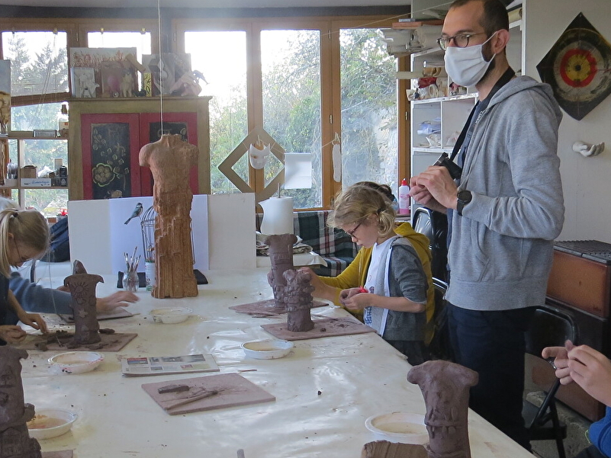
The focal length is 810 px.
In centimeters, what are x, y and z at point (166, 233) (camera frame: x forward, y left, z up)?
(345, 60, -2)

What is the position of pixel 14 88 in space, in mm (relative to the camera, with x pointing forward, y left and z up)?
(6900, 2549, 1232)

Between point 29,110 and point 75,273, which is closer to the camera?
point 75,273

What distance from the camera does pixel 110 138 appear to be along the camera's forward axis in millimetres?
5610

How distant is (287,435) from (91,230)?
2.33m

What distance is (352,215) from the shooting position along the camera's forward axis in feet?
10.2

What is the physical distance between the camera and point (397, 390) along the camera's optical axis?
2.07 metres

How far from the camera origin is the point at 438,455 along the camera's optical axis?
1.37 meters

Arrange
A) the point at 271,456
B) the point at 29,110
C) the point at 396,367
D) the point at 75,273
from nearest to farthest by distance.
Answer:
the point at 271,456
the point at 396,367
the point at 75,273
the point at 29,110

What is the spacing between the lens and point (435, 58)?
6.52 m

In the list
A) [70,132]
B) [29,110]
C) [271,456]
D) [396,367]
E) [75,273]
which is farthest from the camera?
[29,110]

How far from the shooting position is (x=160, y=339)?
2.67 metres

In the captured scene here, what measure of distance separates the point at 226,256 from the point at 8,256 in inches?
54.5

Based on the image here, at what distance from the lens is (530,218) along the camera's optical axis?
2382 mm

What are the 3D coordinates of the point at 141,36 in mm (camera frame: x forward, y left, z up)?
(7225, 1487, 1747)

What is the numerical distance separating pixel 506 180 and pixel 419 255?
62 centimetres

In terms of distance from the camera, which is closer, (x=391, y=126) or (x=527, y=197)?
(x=527, y=197)

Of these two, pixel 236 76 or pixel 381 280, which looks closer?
pixel 381 280

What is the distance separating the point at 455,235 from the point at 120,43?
534 centimetres

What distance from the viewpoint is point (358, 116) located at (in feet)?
25.1

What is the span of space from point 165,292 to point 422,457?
2592mm

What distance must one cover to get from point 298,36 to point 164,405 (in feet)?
19.7

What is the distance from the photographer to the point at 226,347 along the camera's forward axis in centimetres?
255
